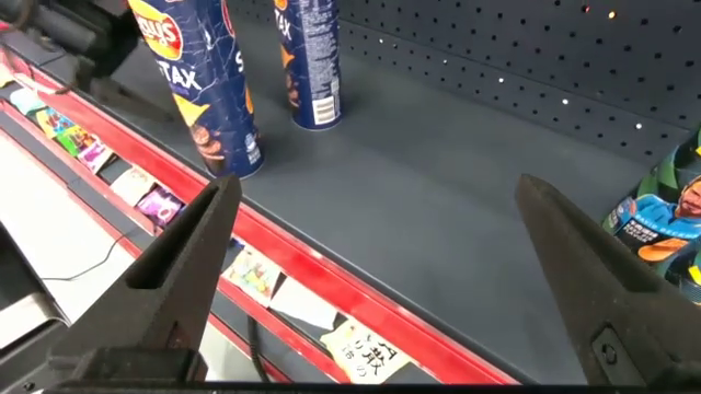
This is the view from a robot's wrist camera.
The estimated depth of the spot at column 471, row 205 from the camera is 35.3 centimeters.
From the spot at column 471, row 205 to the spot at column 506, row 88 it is 17.2 centimeters.
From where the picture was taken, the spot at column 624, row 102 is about 36.3 centimeters away.
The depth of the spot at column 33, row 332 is 42.5 centimeters.
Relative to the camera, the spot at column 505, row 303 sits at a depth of 28.7 centimeters.
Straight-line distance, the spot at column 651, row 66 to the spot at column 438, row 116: 20.4 centimeters.
